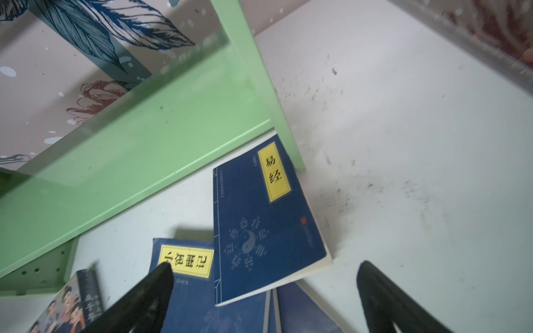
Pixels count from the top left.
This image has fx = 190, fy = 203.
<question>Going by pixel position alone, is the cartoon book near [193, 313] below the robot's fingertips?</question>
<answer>Yes.</answer>
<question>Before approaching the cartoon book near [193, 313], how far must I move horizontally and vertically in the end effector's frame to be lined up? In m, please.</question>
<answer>Left: 0.084 m, down: 0.161 m.</answer>
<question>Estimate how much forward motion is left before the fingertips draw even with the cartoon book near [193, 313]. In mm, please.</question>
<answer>Approximately 62 mm.</answer>
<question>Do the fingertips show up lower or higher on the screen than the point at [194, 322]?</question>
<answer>Higher.</answer>
